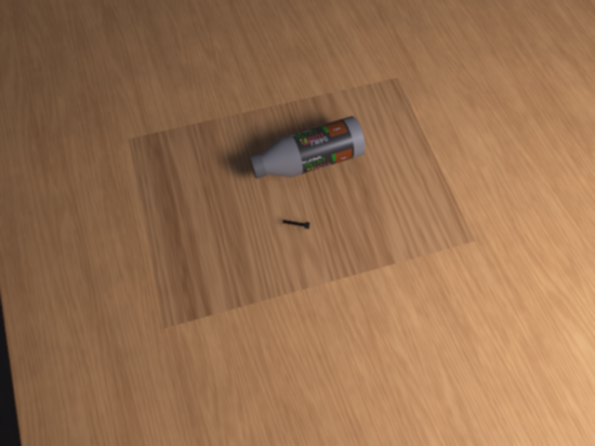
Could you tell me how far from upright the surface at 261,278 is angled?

90°

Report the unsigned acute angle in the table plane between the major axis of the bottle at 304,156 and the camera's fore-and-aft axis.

67°

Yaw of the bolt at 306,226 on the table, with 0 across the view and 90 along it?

10°

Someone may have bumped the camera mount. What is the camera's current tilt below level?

66°

